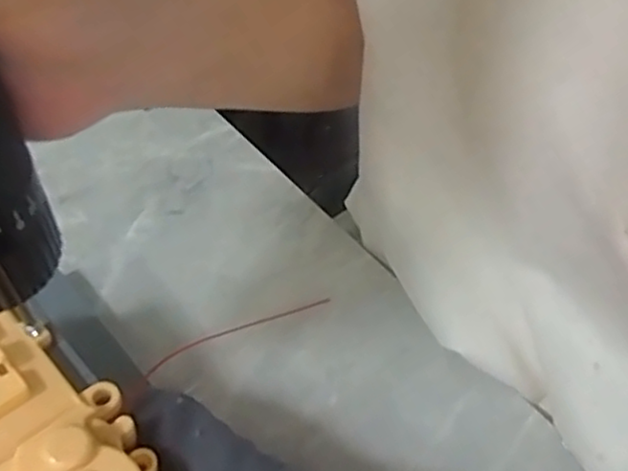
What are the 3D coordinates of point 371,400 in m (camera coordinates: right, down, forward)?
(0.022, 0.062, 0.262)

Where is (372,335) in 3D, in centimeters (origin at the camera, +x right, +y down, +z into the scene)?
(2.4, 4.0, 27.8)

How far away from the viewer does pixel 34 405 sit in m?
0.191

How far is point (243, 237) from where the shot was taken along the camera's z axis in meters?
0.302

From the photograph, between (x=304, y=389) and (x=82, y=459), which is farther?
(x=304, y=389)

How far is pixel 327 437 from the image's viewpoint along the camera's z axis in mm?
253

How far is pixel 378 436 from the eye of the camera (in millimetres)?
254

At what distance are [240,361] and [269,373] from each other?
12 millimetres

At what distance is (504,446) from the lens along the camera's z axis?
0.257 meters

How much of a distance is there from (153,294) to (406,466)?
117 mm

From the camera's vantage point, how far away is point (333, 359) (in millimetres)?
271

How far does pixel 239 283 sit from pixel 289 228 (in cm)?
3.6

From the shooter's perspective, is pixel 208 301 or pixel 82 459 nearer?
pixel 82 459

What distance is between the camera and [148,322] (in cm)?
27.2

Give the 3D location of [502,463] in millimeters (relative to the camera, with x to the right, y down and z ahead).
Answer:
(70, 84, 253)

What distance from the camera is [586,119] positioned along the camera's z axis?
0.575ft

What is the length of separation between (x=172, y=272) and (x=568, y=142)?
6.60 inches

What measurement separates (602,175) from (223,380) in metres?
0.155

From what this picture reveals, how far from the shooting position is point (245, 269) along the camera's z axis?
29.3 cm

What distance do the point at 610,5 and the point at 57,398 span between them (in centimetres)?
17.4
